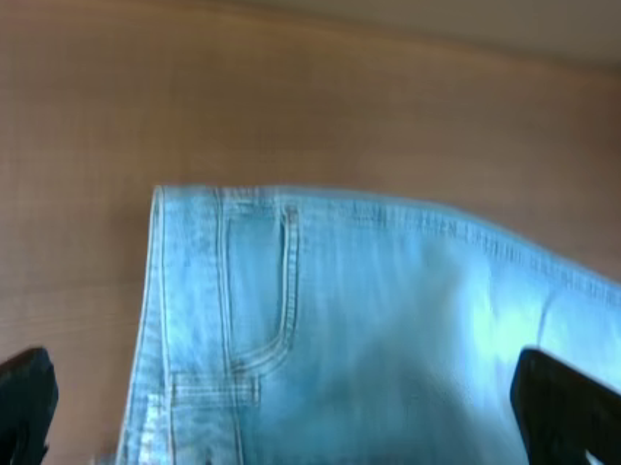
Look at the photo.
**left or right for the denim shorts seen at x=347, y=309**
To line up with the denim shorts seen at x=347, y=309, the gripper must shift right.

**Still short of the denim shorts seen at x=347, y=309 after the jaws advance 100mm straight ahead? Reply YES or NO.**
YES

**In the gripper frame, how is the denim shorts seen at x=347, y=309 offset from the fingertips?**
In gripper coordinates, the offset from the fingertips to the denim shorts seen at x=347, y=309 is 43mm to the right, 143mm down and 198mm forward.

